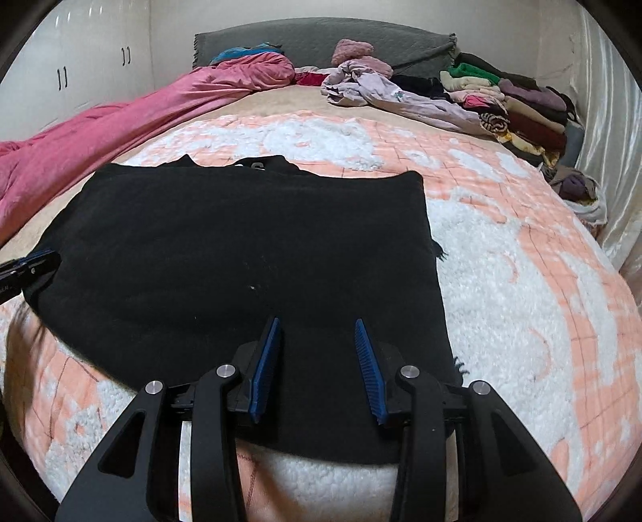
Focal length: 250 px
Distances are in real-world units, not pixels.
The straight-line distance between the spot at pixel (481, 234) and the spot at pixel (458, 390) is 0.189 meters.
Between the spot at pixel (481, 234) and the spot at pixel (473, 113), the nearer to the camera turns out to be the spot at pixel (481, 234).
Of the spot at pixel (389, 421) and the spot at pixel (120, 367), the camera is closer to the spot at pixel (389, 421).
